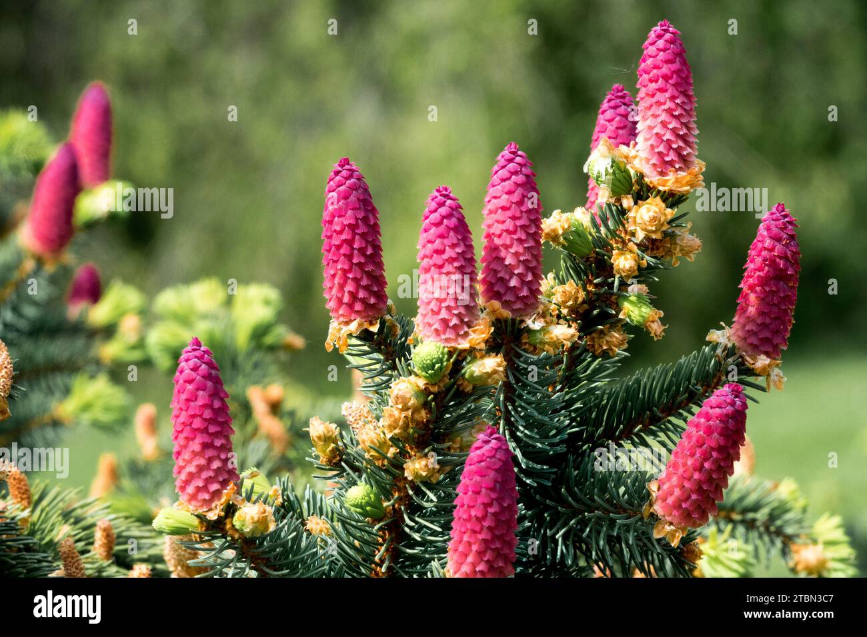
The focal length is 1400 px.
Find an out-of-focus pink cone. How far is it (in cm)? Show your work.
Location: (52, 205)
Opposite edges: (41, 256), (67, 144)
Span in the image = sqrt((67 - 41)**2 + (256 - 144)**2) = 115 px
Real span ~ 4.8 cm
Depth = focal length * real span / span in the image = 1400 * 4.8 / 115 = 58.4 cm
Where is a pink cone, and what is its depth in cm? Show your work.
Location: (512, 234)
Opposite edges: (512, 142), (512, 316)
Span in the image = 316 - 142 = 174 px
Real span ~ 4.9 cm
Depth = focal length * real span / span in the image = 1400 * 4.9 / 174 = 39.4 cm
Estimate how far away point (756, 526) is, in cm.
51.0
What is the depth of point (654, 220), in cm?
39.1
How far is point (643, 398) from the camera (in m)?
0.429
